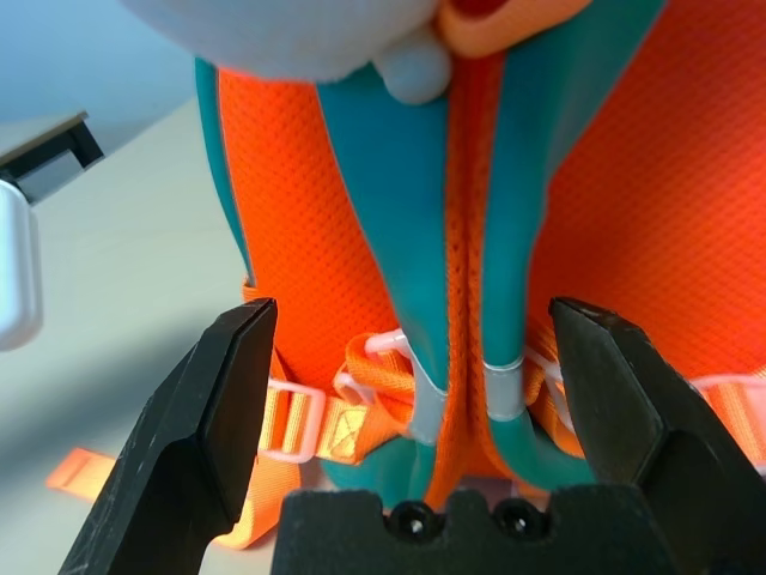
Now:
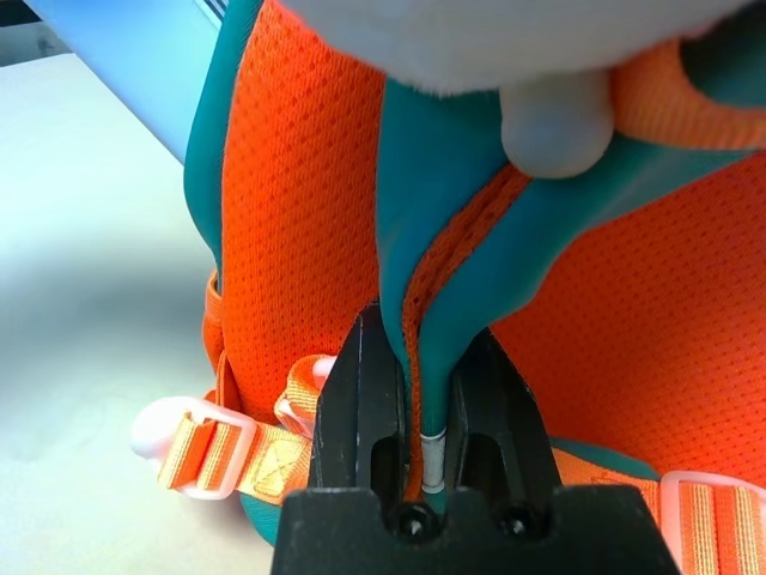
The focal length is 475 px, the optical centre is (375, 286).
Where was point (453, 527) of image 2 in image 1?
on the gripper
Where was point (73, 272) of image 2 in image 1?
out of view
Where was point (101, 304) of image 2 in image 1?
out of view
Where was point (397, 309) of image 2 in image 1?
moved
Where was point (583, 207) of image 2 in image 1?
on the gripper
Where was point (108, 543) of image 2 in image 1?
out of view
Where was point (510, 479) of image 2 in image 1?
on the gripper
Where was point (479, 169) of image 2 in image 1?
moved
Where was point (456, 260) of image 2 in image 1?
moved
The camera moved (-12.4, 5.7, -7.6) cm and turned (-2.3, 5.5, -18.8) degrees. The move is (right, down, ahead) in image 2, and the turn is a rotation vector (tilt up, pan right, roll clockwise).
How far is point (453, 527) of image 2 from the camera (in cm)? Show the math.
In image 1: it moves with the camera, so can't triangulate
Estimated depth ≈ 6.1 cm
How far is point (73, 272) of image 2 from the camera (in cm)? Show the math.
In image 1: out of view, so can't triangulate
Estimated depth ≈ 31.4 cm
